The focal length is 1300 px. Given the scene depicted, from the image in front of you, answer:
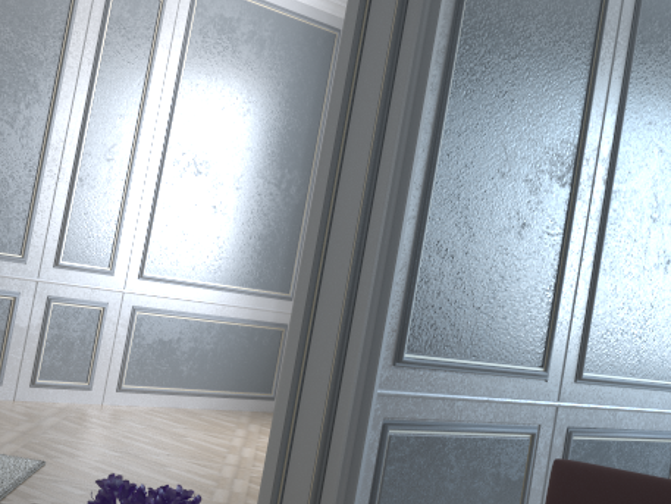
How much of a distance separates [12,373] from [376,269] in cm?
396

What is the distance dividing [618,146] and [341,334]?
141 cm

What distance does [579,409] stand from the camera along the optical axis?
4.64m

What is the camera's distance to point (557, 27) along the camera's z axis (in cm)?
428

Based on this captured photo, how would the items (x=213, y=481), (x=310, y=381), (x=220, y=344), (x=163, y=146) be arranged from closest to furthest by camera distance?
1. (x=310, y=381)
2. (x=213, y=481)
3. (x=163, y=146)
4. (x=220, y=344)

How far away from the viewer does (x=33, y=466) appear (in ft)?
17.7

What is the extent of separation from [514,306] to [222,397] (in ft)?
14.3

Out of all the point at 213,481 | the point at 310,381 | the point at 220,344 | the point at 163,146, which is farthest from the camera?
the point at 220,344

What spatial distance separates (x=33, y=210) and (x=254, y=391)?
209 centimetres

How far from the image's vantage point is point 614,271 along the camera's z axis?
471 centimetres

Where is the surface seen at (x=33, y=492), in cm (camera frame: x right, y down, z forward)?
(-110, 88, 493)

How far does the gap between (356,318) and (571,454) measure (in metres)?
1.25

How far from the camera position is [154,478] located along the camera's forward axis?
563 centimetres

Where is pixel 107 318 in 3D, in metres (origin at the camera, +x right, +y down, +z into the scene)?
(-1.30, 0.37, 7.65)

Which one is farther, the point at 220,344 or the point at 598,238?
the point at 220,344

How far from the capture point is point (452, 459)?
4136 mm

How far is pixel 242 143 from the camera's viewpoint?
822 cm

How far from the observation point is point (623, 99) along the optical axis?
4.62 m

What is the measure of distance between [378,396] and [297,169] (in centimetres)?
486

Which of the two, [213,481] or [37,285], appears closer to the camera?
[213,481]

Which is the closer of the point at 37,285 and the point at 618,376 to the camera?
the point at 618,376

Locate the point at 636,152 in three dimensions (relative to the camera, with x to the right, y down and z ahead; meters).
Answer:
(1.11, -0.37, 4.74)

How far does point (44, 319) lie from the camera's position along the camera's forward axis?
7337mm
